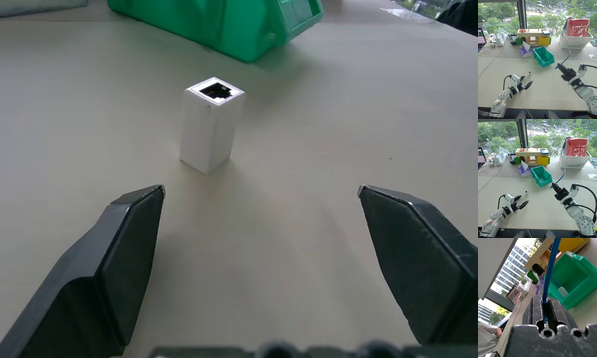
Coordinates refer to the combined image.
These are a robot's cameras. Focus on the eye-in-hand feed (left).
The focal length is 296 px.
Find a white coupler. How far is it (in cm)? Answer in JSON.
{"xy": [210, 124], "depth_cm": 11.5}
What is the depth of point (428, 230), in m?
0.069
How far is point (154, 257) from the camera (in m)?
0.097
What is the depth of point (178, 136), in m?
0.147
